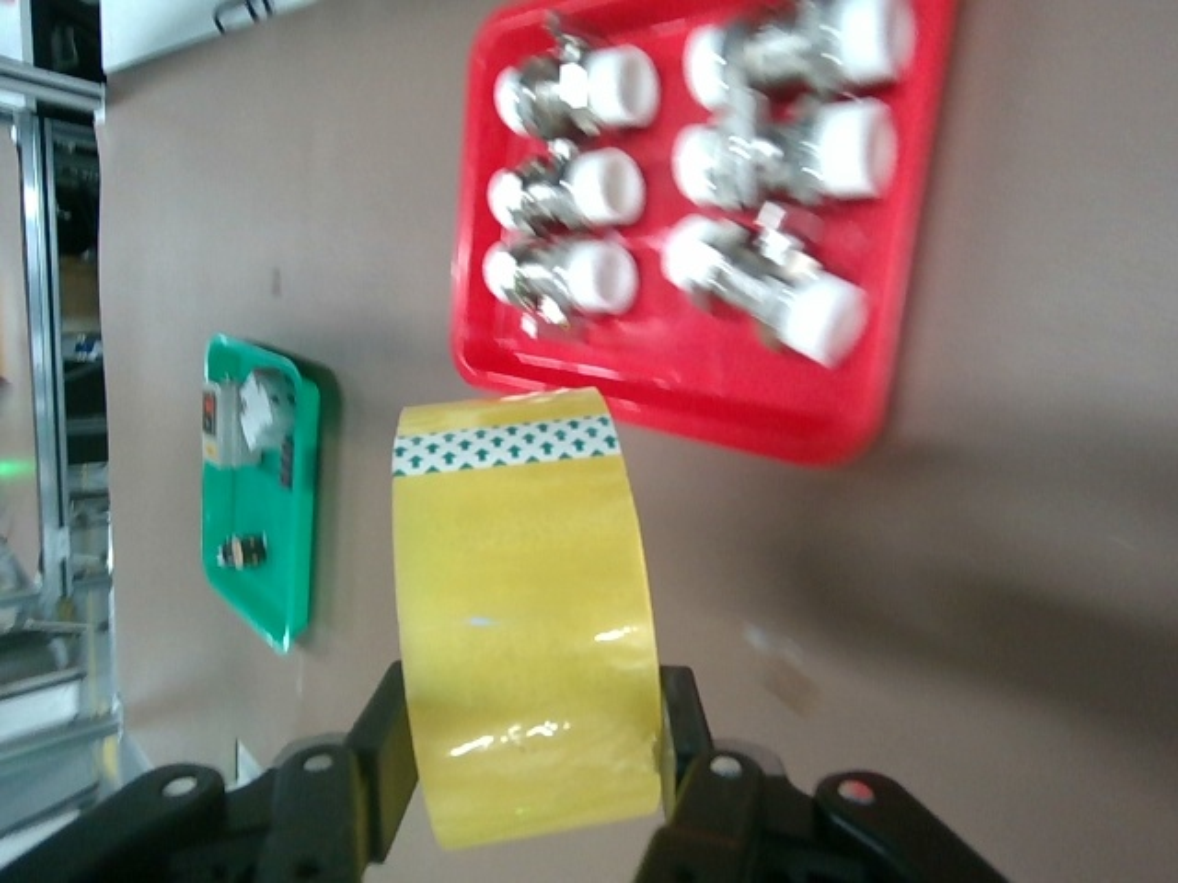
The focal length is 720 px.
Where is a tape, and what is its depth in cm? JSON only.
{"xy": [529, 657], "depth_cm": 13.6}
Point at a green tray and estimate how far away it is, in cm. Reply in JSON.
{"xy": [247, 501], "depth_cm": 88.8}
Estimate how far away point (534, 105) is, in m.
0.44
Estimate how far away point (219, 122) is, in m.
0.86
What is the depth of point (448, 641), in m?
0.14
